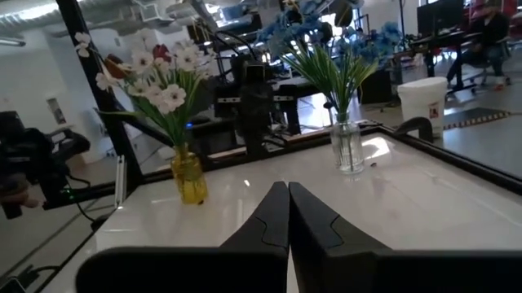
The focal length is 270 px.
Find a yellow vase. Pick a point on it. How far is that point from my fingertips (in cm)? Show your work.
Where the fingertips would meet: at (288, 193), depth ≈ 10.9 cm
Yellow vase: at (188, 176), depth ≈ 57.3 cm
Ahead = object depth - fingertip depth = 57.3 - 10.9 = 46.4 cm
Right of the fingertips ≈ -17.2 cm
Down from the fingertips ≈ 4.2 cm
Distance = sqrt(ahead^2 + right^2 + down^2) = sqrt(46.4^2 + (-17.2)^2 + 4.2^2) = 49.7 cm
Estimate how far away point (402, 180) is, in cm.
48.4
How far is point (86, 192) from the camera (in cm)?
79.7
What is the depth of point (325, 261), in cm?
6.0
